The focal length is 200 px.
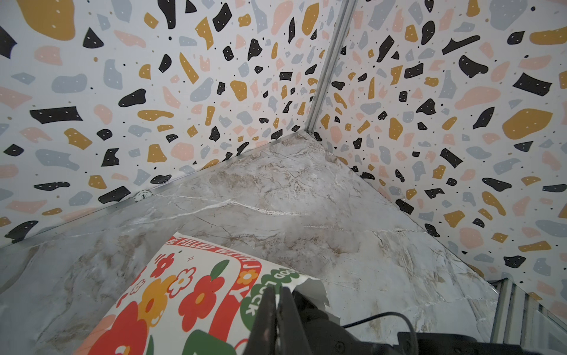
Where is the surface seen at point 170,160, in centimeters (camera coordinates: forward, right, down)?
(50.7, -27.9, -6.5)

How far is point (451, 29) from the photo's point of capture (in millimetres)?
451

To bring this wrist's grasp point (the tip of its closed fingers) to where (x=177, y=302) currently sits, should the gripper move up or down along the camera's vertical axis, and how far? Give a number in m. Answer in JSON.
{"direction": "down", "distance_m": 0.045}

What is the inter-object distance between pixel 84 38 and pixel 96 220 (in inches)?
12.57

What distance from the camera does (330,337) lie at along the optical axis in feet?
0.455

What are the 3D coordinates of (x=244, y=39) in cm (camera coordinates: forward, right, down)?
(44.0, -8.0, -30.6)

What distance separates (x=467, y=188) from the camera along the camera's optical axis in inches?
21.12

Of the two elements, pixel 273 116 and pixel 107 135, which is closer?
pixel 107 135

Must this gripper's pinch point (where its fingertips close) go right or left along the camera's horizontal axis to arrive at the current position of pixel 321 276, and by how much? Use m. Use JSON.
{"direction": "right", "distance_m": 0.093}

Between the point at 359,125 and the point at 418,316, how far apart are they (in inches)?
20.67

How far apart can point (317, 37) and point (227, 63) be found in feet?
0.967

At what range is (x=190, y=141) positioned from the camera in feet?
1.680

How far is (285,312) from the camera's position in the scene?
0.074 meters

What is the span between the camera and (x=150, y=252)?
40.5cm

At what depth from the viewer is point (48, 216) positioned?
1.308 ft

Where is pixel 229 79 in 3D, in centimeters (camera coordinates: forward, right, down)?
(47.6, -12.2, -24.1)

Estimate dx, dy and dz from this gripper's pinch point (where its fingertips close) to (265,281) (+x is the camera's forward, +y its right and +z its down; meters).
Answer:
(0.073, -0.011, 0.023)

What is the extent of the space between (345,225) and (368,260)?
0.095 metres

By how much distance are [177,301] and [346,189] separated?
1.790 feet

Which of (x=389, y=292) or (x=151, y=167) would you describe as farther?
(x=151, y=167)

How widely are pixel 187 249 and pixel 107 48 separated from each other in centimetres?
32.3

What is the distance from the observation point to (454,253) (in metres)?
0.619

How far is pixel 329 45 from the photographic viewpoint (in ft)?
2.043

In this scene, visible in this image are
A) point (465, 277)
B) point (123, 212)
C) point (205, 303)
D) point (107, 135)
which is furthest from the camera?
point (465, 277)

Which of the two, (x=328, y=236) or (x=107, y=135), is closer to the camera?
(x=107, y=135)

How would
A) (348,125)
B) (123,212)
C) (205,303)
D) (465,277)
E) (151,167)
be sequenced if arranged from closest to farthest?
(205,303) → (123,212) → (151,167) → (465,277) → (348,125)

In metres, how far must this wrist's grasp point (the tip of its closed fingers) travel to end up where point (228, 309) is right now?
0.082
